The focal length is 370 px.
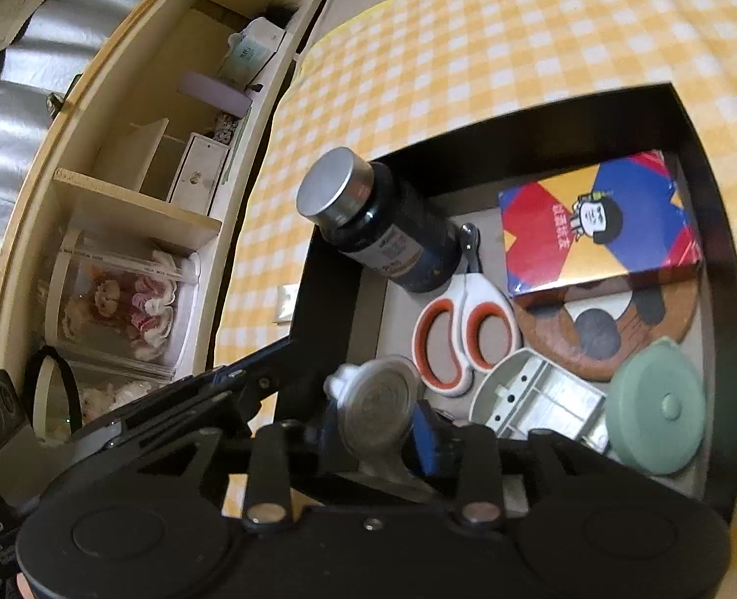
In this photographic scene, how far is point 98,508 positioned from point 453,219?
0.752 feet

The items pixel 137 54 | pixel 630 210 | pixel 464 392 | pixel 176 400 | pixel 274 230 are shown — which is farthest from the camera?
pixel 137 54

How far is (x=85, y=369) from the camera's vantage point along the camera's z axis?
0.412 metres

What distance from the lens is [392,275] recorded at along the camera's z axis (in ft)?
0.690

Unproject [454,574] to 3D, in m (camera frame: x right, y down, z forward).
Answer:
(0.012, 0.039, 0.040)

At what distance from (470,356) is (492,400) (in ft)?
0.097

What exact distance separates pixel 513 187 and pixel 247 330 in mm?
293

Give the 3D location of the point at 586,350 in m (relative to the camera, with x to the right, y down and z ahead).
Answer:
(0.100, 0.022, 0.144)

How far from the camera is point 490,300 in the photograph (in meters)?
0.187

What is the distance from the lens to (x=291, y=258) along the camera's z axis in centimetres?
35.0

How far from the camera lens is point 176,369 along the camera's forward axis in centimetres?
48.6

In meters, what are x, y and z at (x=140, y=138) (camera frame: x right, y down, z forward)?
(-0.386, -0.278, 0.486)

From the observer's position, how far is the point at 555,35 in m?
0.207

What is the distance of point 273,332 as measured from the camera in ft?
1.094

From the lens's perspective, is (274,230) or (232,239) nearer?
(274,230)

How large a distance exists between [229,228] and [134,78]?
48.9 cm

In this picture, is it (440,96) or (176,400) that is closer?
(176,400)

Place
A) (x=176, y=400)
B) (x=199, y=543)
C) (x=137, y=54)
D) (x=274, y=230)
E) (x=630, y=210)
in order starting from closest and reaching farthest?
1. (x=199, y=543)
2. (x=630, y=210)
3. (x=176, y=400)
4. (x=274, y=230)
5. (x=137, y=54)

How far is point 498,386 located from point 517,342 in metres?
0.025

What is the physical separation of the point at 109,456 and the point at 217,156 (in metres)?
0.584

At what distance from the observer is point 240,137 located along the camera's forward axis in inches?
21.40

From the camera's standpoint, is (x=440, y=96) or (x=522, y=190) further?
(x=440, y=96)

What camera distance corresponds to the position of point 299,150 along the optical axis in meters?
0.414
